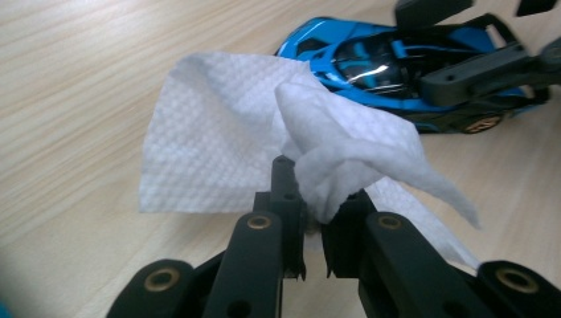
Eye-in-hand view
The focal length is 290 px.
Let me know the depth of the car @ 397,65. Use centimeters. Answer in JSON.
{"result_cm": 14.6}
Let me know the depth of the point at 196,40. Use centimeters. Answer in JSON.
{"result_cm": 17.0}
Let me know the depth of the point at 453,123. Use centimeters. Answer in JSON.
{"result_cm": 16.0}
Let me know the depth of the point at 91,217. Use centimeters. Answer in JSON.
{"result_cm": 12.0}
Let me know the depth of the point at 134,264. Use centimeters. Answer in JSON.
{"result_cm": 11.6}
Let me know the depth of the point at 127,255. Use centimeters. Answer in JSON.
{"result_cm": 11.7}
